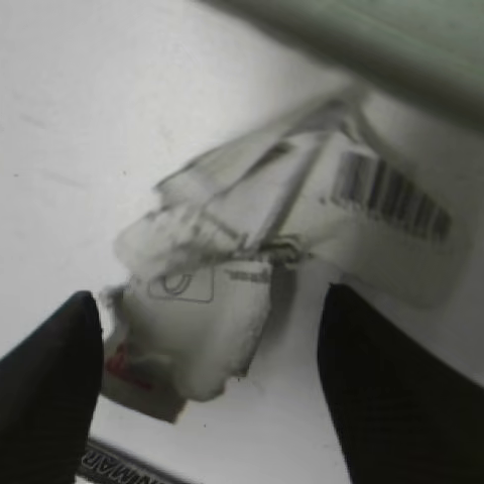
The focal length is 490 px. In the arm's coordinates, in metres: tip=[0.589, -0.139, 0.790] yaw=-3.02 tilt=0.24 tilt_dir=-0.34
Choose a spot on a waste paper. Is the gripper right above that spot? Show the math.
Waste paper: pixel (214, 272)
Where the gripper would land: (217, 311)
Offset right in the image ≈ -0.002 m
Offset up in the image ≈ 0.011 m
Image right, in the arm's axes = (cos(yaw), sin(yaw)) = (cos(-3.02), sin(-3.02)) = (-0.993, -0.121)
Image up, in the arm's axes = (-sin(yaw), cos(yaw)) = (0.121, -0.993)
Move = offset right * image right + offset up * image up = -0.002 * (-0.993, -0.121) + 0.011 * (0.121, -0.993) = (0.003, -0.011) m
Goal = tip + move = (0.589, -0.139) + (0.003, -0.011) = (0.592, -0.150) m
Length of the move = sqrt(0.003^2 + (-0.011)^2) = 0.011 m
Lined up (within 0.02 m)? 0.011 < 0.02, so yes
